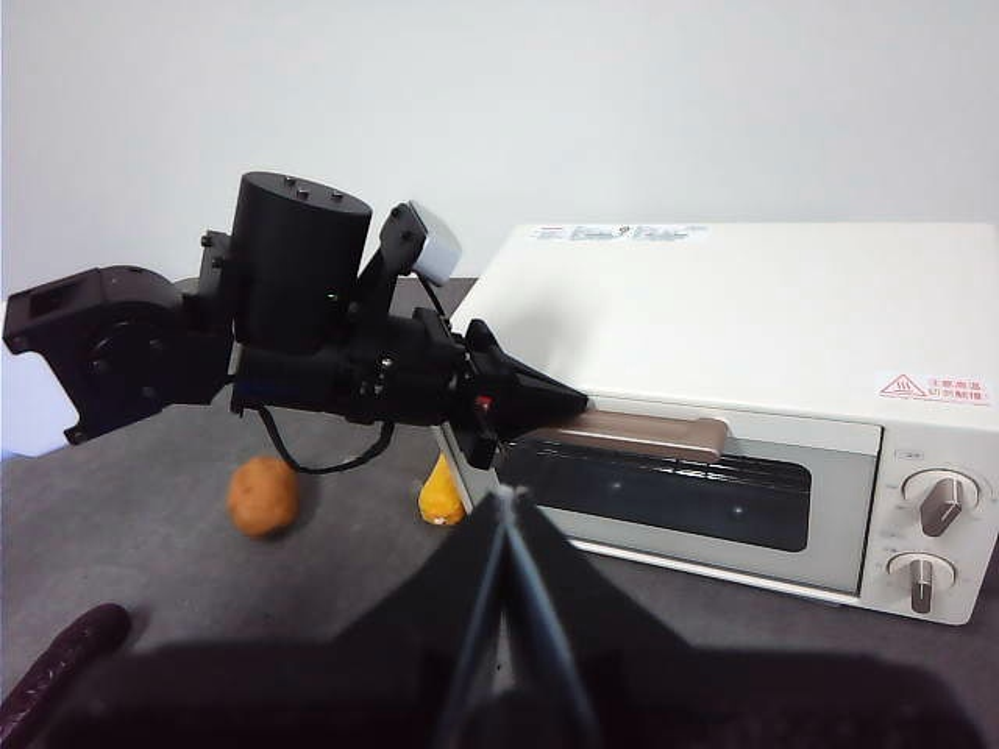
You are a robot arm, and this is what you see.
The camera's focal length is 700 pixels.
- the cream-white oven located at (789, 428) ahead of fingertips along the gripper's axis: 0.245 m
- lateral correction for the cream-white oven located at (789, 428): Right
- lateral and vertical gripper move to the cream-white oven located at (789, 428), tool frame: 0.158 m right / 0.102 m down
